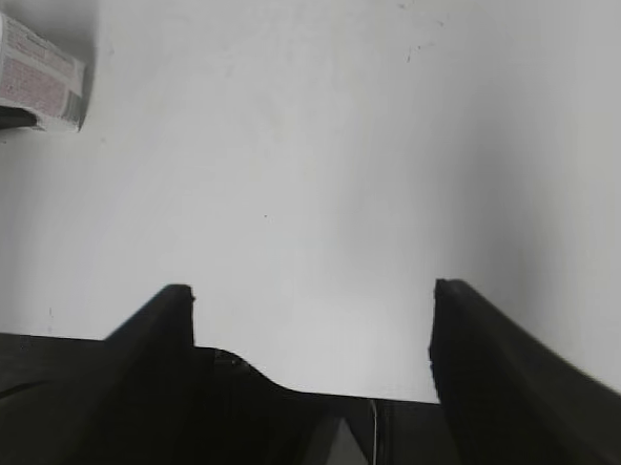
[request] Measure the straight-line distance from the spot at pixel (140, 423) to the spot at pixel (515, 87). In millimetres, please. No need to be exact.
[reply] roughly 320 mm
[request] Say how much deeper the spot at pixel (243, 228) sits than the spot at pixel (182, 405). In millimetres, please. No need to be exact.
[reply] roughly 247 mm
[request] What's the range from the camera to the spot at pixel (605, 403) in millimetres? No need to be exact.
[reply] roughly 72 mm
